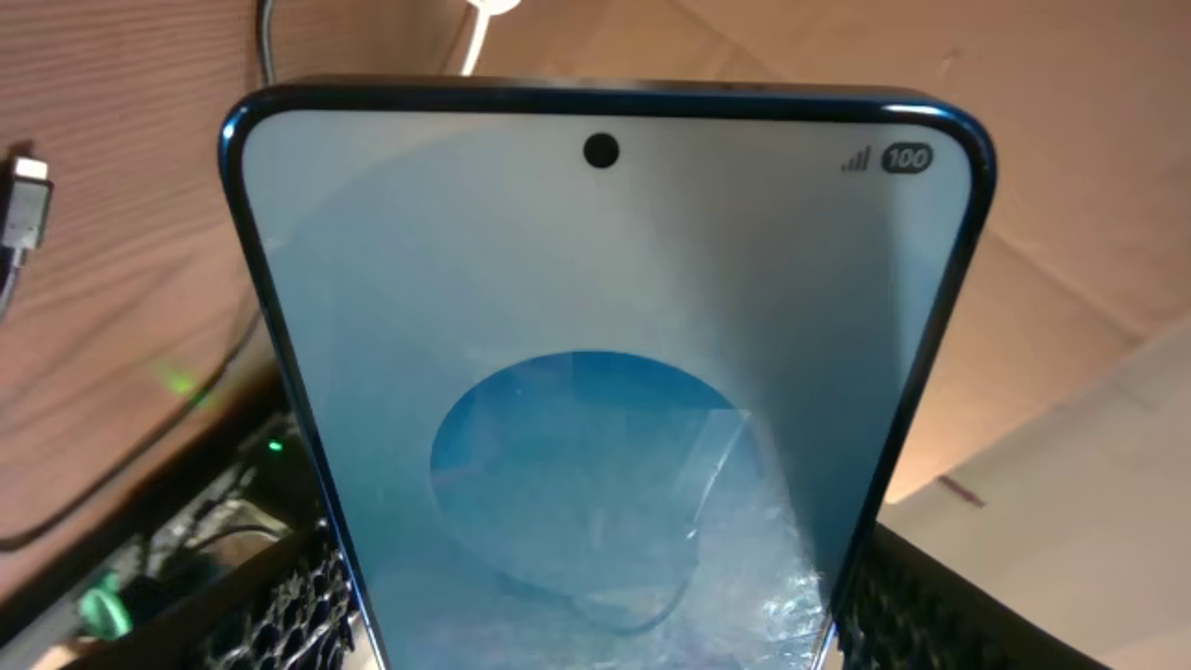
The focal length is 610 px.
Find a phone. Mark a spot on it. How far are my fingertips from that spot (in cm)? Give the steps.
Where the fingertips would meet: at (593, 549), depth ≈ 9.5 cm
Phone: at (609, 287), depth ≈ 6.8 cm
Ahead = object depth − fingertip depth = 6.8 − 9.5 = -2.7 cm
Right of the fingertips ≈ 0.2 cm
Down from the fingertips ≈ -3.9 cm
Straight-line distance = √(ahead² + right² + down²) = √((-2.7)² + 0.2² + (-3.9)²) = 4.7 cm
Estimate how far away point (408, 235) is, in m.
0.066
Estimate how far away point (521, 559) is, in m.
0.089
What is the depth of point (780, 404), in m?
0.075
